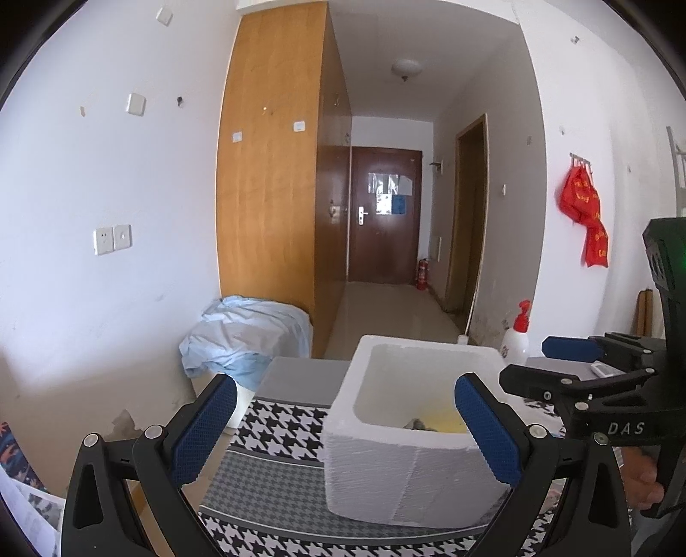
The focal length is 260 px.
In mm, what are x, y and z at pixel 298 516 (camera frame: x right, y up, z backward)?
(-53, -253, -224)

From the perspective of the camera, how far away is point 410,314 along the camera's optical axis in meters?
2.812

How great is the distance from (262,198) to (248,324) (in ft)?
2.195

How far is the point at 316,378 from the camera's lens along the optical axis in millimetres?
506

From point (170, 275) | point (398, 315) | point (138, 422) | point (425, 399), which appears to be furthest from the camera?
point (398, 315)

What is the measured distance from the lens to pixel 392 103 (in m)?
2.653

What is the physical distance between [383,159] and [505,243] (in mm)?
2476

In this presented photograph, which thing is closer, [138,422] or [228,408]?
[228,408]

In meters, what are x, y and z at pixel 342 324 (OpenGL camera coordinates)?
(-0.021, -0.259, -2.538)

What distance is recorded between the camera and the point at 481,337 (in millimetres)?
1911

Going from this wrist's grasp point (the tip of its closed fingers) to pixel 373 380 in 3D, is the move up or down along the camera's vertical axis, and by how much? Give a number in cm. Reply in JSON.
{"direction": "down", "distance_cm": 6.2}

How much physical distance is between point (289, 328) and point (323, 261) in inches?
22.74

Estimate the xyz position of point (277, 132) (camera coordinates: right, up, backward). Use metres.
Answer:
(-0.356, 0.875, -1.168)

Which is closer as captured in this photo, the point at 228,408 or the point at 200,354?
the point at 228,408

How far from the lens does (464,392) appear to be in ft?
0.321

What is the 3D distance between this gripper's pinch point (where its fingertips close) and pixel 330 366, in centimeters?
43.1

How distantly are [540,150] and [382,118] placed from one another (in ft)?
9.344

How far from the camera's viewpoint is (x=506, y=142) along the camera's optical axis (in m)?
1.369

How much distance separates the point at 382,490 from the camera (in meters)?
0.187

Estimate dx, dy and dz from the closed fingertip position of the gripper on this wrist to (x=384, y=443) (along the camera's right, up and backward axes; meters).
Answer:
(0.028, -0.069, -0.037)

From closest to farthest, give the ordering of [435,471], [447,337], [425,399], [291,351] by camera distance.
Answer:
[435,471] → [425,399] → [291,351] → [447,337]

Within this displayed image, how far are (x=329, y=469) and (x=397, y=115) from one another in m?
4.036

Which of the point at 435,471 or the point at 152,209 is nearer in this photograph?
the point at 435,471

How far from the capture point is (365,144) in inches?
130.99

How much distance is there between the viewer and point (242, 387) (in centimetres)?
105.1

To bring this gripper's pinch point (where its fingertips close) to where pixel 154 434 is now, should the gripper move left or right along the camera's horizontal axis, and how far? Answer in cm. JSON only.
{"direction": "left", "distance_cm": 6.2}

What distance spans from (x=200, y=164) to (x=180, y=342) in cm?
90.0
